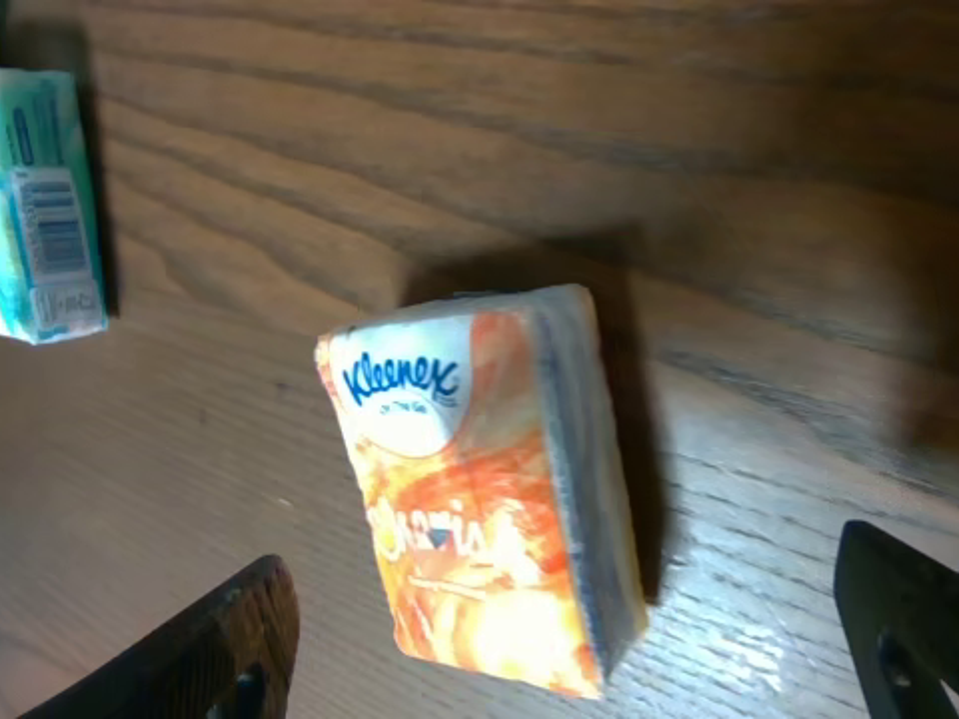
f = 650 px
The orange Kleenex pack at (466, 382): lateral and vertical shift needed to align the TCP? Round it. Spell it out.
one centimetre to the left, two centimetres up

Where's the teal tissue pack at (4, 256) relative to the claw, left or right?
left

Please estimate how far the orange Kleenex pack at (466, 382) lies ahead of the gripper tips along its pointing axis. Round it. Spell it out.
three centimetres

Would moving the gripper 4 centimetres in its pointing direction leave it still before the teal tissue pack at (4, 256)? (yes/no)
yes

